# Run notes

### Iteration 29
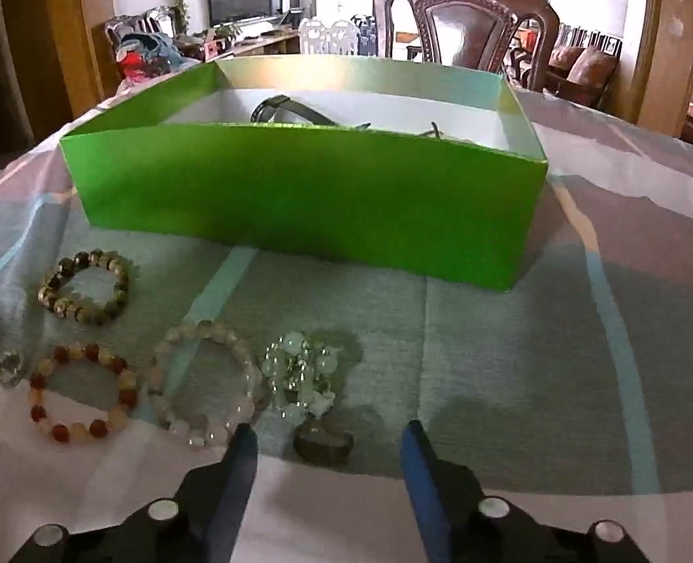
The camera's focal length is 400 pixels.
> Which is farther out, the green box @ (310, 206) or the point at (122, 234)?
The point at (122, 234)
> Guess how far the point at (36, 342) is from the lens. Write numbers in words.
Seventeen centimetres
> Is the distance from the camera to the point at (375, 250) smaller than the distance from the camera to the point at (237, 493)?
Nope
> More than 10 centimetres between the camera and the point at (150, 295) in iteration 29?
Yep

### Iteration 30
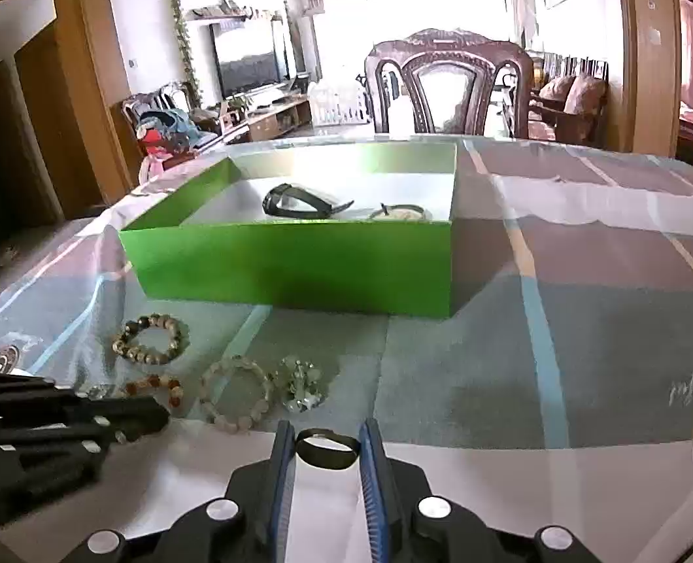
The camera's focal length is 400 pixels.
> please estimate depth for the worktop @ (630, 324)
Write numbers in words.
Twenty-four centimetres
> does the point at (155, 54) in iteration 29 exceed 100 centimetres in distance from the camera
Yep

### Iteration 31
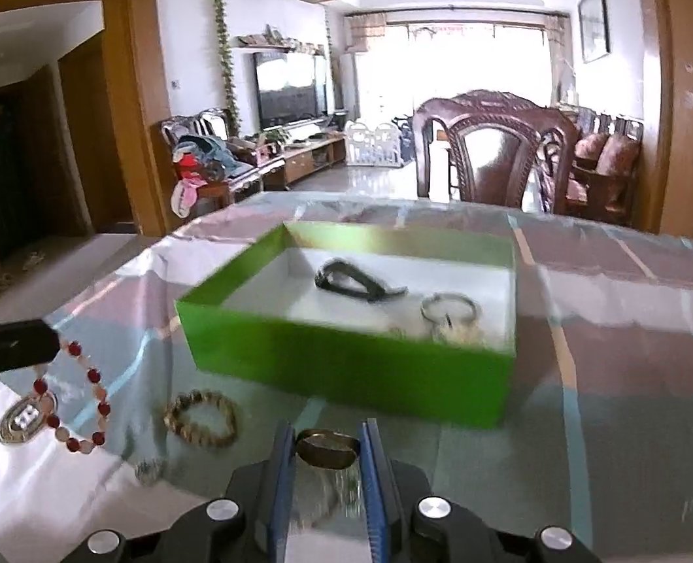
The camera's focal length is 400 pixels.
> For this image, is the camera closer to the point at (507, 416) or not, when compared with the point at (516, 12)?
Yep
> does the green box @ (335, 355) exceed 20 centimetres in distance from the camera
Yep

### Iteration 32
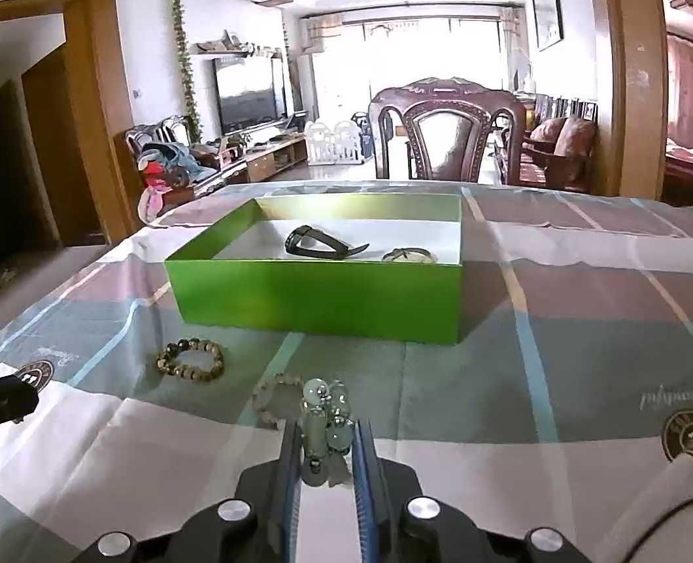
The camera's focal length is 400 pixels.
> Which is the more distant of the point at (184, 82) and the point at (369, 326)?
The point at (184, 82)
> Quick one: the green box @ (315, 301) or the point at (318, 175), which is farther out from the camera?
The point at (318, 175)
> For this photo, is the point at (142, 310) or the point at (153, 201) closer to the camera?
The point at (142, 310)
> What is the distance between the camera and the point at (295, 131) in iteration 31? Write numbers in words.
Four hundred fifty-five centimetres

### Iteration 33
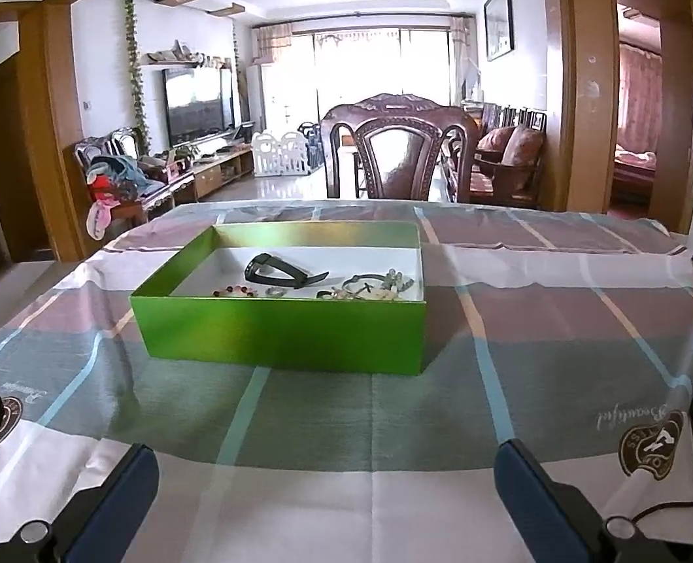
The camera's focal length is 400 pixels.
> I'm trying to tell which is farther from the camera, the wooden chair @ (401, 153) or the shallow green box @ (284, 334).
The wooden chair
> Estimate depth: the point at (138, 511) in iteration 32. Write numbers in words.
Twenty centimetres
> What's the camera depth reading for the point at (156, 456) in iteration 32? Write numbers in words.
Twenty-four centimetres
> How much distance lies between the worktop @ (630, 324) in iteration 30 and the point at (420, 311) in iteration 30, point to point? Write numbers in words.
Sixteen centimetres
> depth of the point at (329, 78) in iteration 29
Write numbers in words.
Thirty-four centimetres
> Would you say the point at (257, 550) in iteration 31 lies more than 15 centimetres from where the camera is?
Nope
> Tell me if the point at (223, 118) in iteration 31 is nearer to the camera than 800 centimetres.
Yep
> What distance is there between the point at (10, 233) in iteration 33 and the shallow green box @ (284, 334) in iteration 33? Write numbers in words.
Four hundred thirty-three centimetres
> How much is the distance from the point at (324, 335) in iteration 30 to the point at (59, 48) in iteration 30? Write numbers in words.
Three hundred sixty-seven centimetres
